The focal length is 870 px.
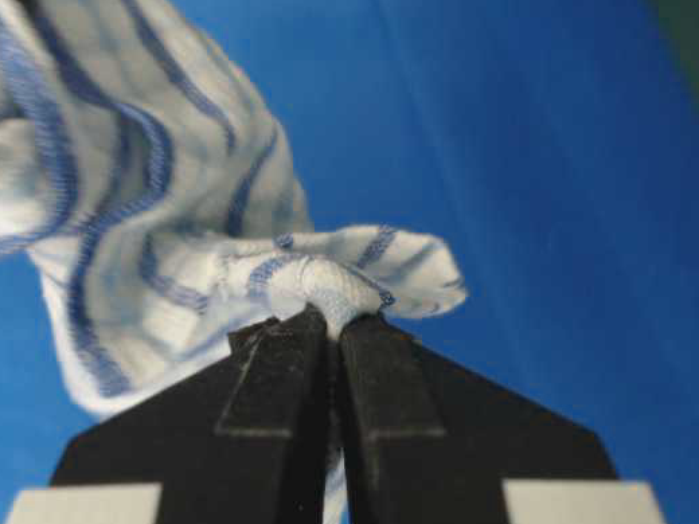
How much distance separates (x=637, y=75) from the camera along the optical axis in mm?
453

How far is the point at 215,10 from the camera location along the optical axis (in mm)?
429

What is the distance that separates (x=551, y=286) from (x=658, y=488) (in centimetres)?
10.0

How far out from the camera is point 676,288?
1.364 ft

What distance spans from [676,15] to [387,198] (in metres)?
0.192

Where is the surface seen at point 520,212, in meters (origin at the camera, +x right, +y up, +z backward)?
(0.081, 0.023, -0.418)

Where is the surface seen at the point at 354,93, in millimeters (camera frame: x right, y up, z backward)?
(2, 82, -426)

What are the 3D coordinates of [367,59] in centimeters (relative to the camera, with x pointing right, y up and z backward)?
(0.9, 9.9, -43.2)

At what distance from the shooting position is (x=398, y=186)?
41.3 centimetres

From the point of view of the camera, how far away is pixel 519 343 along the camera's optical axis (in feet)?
1.302

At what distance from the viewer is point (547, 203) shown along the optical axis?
1.383 feet

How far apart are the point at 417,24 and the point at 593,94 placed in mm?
95

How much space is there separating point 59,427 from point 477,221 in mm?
208

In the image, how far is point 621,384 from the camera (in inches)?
15.62

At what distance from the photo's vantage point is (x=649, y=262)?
0.418m

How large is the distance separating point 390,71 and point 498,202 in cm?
8.4

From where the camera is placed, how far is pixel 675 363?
40.3 centimetres

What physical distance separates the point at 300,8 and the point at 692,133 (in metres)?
0.207
